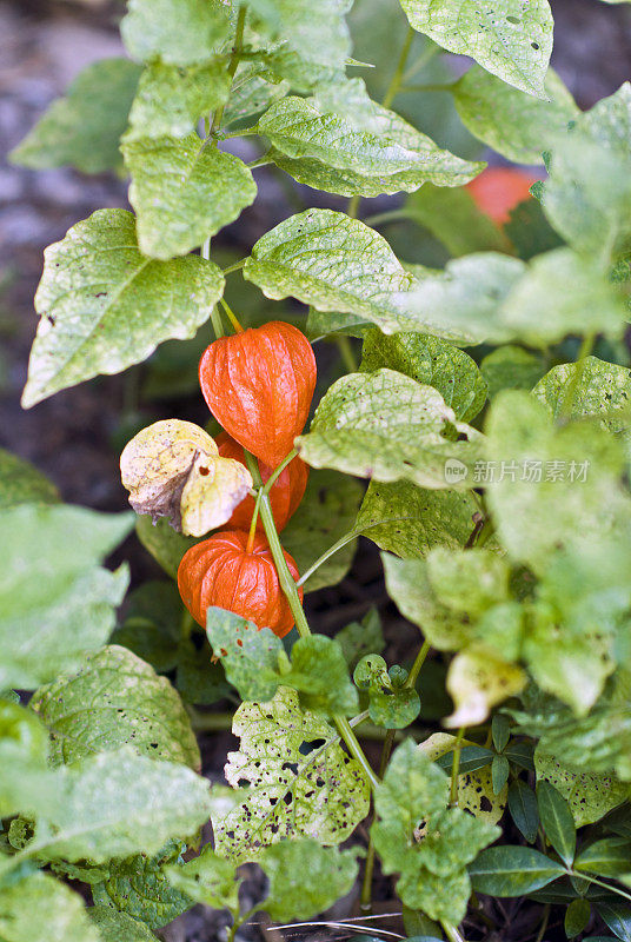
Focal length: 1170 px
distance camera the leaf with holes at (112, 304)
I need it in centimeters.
The depth is 41.3 cm.
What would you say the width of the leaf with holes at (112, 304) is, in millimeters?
I'd estimate 69 mm.
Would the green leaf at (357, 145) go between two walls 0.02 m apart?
no
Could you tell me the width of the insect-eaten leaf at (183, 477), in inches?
Around 1.8 in across.
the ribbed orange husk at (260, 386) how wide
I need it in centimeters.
About 4.3 cm across.
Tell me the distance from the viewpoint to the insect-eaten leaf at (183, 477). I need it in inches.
Roughly 17.1 in from the viewpoint.
